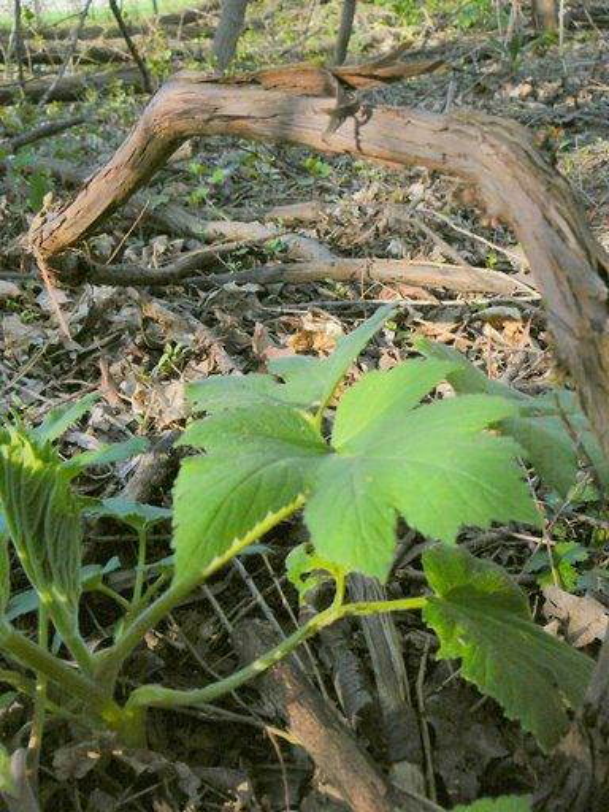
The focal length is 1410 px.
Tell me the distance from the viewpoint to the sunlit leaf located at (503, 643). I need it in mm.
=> 844 mm
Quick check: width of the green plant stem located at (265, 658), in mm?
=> 8 mm
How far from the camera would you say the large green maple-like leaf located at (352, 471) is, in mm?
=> 774 mm
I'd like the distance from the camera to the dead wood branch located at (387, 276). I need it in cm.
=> 175.6 cm
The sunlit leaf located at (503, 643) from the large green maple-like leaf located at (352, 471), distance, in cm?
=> 15.7 cm
